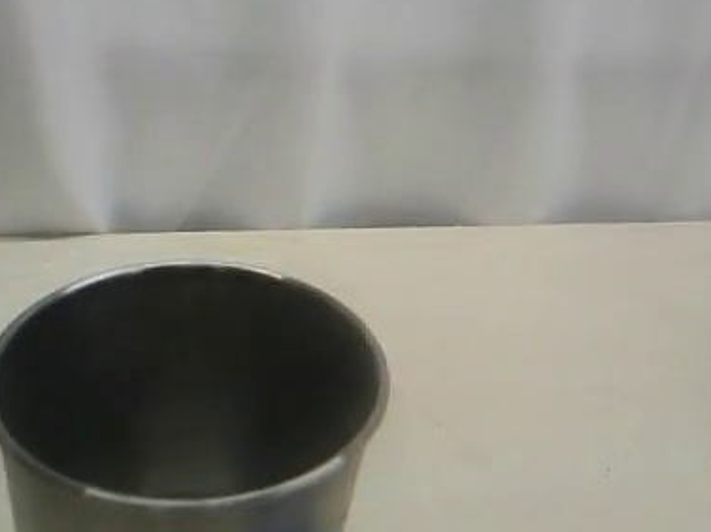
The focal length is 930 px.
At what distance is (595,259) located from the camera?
590mm

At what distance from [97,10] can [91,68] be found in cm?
3.3

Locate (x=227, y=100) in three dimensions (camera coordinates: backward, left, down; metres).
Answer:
(-0.531, 0.074, -0.095)

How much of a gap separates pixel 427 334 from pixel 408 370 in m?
0.036

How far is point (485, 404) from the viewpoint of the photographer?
448 millimetres

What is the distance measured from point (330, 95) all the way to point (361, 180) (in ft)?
0.202

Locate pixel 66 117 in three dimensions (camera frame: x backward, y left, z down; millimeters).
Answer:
(-510, 159, -82)

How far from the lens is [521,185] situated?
0.609 m

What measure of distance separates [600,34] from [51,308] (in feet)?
1.415

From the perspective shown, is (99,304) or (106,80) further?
(106,80)

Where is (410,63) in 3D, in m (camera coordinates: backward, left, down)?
(-0.545, -0.033, -0.121)

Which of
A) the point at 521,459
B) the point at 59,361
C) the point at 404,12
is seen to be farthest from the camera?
the point at 404,12

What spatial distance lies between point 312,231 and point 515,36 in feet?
0.569

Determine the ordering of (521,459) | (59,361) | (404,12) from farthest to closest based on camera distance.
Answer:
1. (404,12)
2. (521,459)
3. (59,361)

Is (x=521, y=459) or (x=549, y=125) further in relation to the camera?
(x=549, y=125)

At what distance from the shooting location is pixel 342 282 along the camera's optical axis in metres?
0.535

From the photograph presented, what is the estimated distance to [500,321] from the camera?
0.515 metres

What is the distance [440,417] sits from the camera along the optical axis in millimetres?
436

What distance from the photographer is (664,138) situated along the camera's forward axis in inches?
24.19

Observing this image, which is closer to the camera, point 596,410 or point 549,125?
point 596,410

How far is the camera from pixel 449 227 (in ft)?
1.998

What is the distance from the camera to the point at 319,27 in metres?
0.520

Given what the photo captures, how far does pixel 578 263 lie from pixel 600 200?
0.227ft
